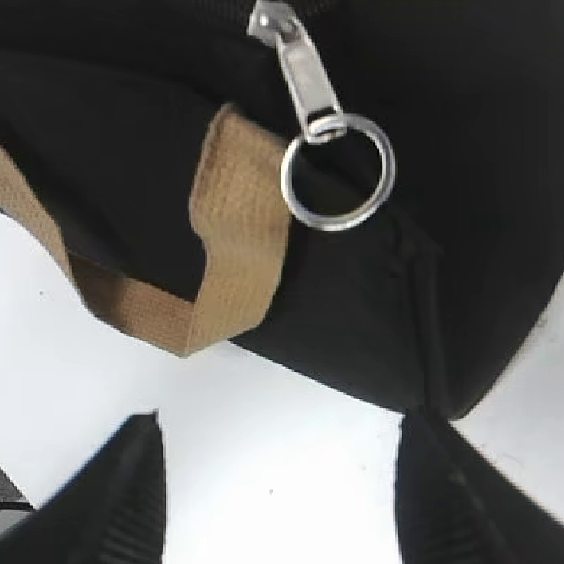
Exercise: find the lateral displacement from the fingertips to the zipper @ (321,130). 0.4 inches to the right
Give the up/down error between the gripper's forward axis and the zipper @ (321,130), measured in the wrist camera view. 1.8 inches up
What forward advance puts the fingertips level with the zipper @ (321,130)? ~2.4 inches
